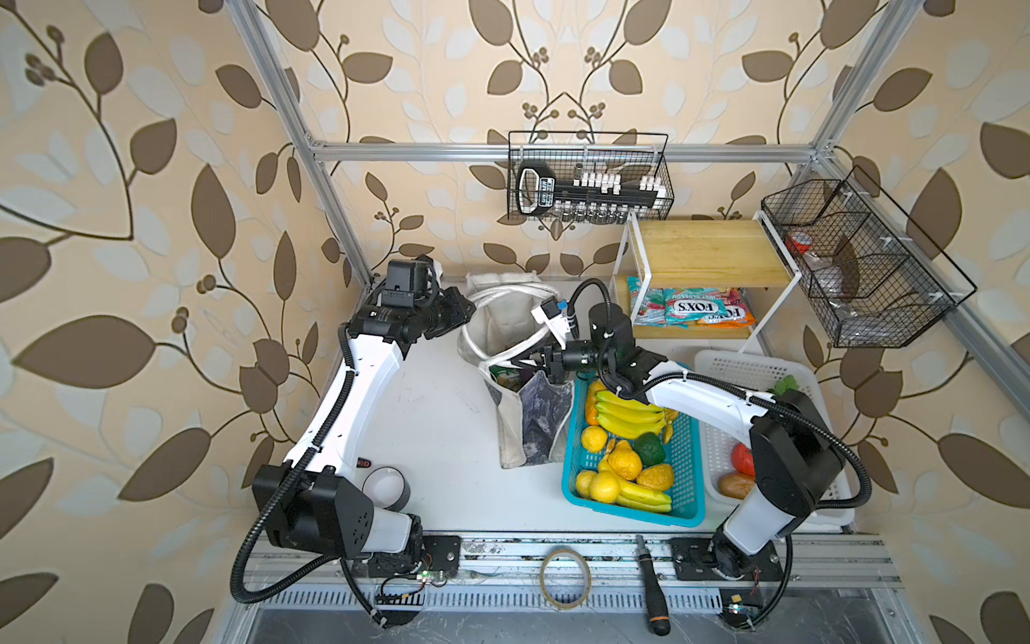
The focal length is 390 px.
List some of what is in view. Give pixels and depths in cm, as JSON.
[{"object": "Fox's candy bag", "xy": [683, 307], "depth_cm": 88.5}, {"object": "small yellow lemon", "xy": [594, 438], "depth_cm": 85.6}, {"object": "yellow textured fruit", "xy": [622, 456], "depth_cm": 82.1}, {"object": "green bell pepper", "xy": [649, 445], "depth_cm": 83.3}, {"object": "black socket tool set", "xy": [581, 196], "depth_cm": 86.7}, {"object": "white wooden two-tier shelf", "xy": [700, 254], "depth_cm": 81.1}]
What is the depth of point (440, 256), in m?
1.19
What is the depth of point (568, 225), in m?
1.12
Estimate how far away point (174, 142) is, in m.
0.61
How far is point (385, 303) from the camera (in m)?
0.59
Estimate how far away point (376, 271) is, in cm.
125.5
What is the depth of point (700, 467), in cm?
76.8
